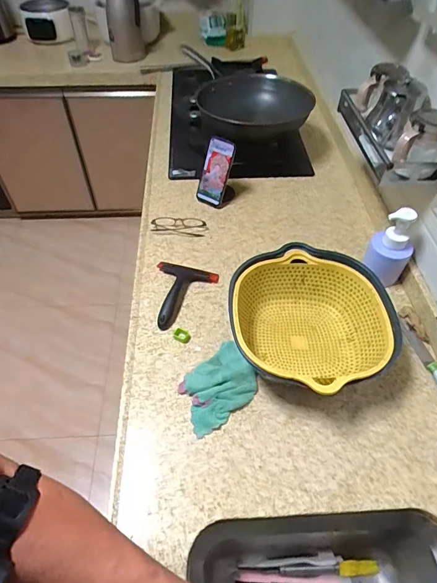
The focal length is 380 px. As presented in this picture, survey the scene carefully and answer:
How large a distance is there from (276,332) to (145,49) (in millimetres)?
1416

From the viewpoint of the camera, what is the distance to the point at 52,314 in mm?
1708

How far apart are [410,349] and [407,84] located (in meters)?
0.50

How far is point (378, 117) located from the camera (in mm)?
749

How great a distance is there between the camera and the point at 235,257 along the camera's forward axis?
0.89m

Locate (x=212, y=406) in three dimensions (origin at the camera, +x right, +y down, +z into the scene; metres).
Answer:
(-0.011, 0.193, 0.640)

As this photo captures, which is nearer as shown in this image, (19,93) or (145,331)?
(145,331)

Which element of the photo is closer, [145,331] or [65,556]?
[65,556]

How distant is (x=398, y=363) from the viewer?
0.70 metres

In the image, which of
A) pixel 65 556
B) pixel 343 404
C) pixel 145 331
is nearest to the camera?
pixel 65 556

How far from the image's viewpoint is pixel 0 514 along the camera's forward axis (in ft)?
0.97

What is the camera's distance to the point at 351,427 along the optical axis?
631 mm

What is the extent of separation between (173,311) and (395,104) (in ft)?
1.88

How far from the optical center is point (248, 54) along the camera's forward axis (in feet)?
4.91

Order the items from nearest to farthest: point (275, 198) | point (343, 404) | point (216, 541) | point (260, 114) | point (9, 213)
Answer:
point (216, 541) → point (343, 404) → point (275, 198) → point (260, 114) → point (9, 213)

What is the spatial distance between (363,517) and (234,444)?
0.22 metres

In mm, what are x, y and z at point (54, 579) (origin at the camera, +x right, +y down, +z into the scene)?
(-132, 231, 305)

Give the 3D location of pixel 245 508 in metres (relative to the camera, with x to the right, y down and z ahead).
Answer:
(0.039, 0.318, 0.558)

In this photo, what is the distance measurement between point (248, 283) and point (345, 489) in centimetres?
37.6

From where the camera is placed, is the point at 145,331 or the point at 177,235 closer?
the point at 145,331

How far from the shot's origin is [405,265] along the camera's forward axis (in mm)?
793

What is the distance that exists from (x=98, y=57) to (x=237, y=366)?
1.36 metres

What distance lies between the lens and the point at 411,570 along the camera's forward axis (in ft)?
2.17
